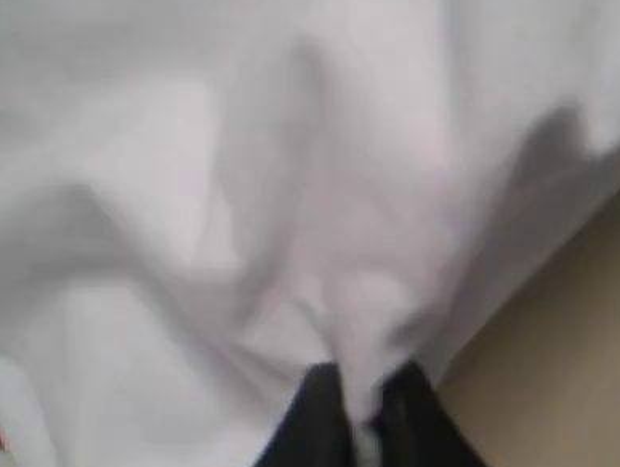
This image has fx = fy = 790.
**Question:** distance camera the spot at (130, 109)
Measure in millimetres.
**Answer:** I'd say 156 millimetres.

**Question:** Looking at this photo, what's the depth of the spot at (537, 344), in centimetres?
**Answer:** About 13.3 centimetres.

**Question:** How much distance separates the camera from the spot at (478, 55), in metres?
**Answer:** 0.119 metres from the camera.

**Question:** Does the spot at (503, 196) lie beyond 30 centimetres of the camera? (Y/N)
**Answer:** N

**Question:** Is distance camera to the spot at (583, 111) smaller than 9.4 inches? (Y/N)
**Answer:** Y

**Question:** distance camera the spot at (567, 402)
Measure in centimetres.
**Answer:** Roughly 13.5 centimetres.

